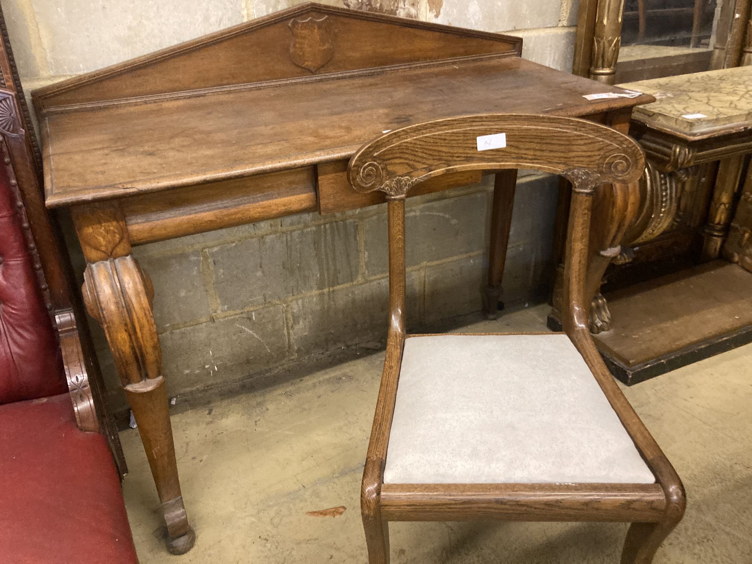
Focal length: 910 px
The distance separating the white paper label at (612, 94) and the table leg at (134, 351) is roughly 1.06 m.
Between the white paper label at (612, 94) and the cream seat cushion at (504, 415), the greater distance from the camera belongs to the white paper label.
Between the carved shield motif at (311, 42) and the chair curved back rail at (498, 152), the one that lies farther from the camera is the carved shield motif.
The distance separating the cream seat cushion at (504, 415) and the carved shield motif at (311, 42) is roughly 0.95 m.
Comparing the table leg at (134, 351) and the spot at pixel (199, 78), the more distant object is the spot at pixel (199, 78).
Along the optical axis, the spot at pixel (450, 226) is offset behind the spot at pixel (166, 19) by 0.57 m.
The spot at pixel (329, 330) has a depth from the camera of 2.42 m.
